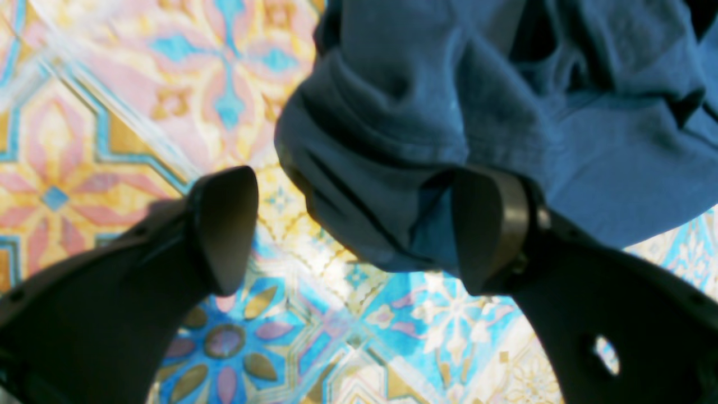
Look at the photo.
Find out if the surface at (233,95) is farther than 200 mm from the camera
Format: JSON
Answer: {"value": false}
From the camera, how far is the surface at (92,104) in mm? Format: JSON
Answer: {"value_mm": 118}
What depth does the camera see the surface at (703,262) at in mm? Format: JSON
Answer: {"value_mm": 263}
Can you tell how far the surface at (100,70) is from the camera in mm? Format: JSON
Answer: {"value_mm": 119}
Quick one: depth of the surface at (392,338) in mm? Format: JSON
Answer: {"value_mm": 166}
